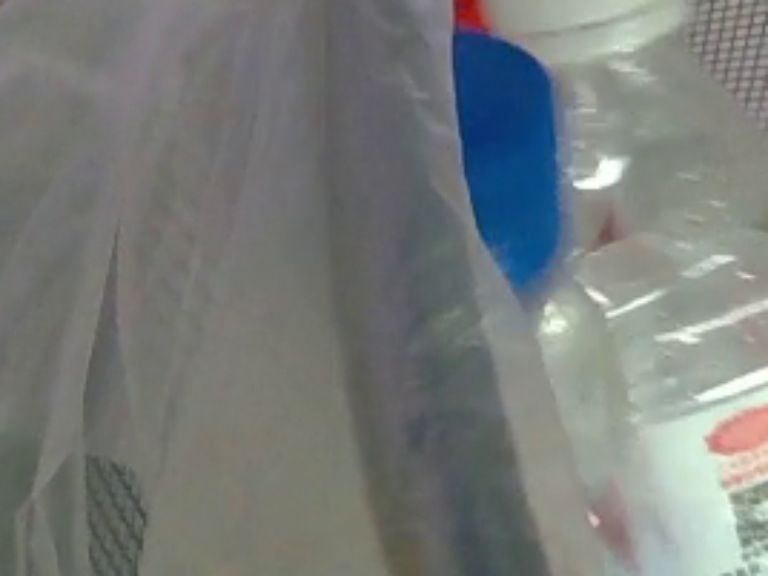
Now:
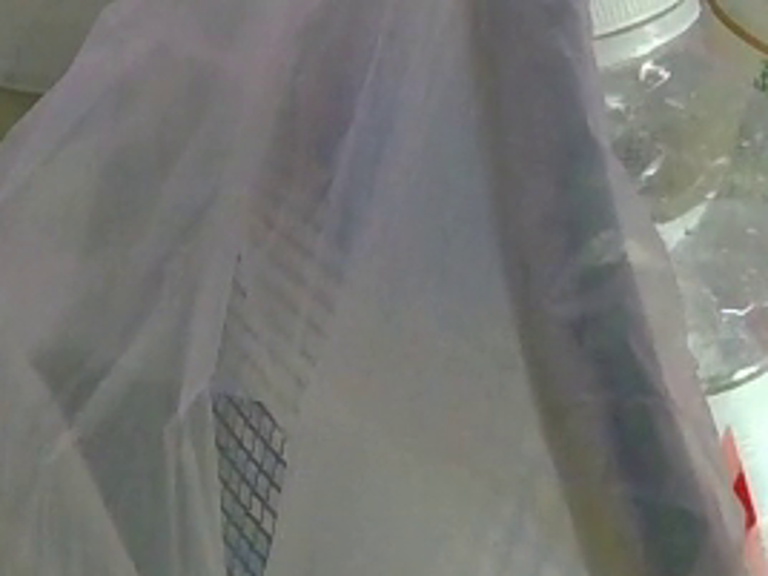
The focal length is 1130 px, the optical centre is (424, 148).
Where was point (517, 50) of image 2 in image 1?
[357, 89]
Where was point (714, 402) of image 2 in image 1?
[662, 443]
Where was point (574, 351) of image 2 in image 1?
[411, 460]
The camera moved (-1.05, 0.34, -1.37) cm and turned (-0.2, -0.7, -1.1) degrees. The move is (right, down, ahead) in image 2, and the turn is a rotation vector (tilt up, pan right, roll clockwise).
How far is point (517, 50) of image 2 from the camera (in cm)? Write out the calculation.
In image 1: (357, 89)
Lens distortion: small
Without the rotation = (357, 89) rotated by (0.2, 0.7, 1.1) degrees = (372, 84)
Shift in x = 372 - 517 = -145 px
Pixels from centre = 372 - 424 = -52 px
Depth = (focal length * move right - pixels from centre * move ahead) / shift = (1130 * (-1.05) - (-52) * (-1.37)) / (-145) = (-1186.5 - 71.24) / (-145) = -1257.74 / (-145) = 8.7 cm
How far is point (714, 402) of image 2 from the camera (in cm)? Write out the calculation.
In image 1: (662, 443)
Lens distortion: small
Without the rotation = (662, 443) rotated by (0.2, 0.7, 1.1) degrees = (671, 444)
Shift in x = 671 - 714 = -43 px
Pixels from centre = 671 - 424 = 247 px
Depth = (focal length * move right - pixels from centre * move ahead) / shift = (1130 * (-1.05) - 247 * (-1.37)) / (-43) = (-1186.5 - (-338.39)) / (-43) = -848.11 / (-43) = 19.7 cm
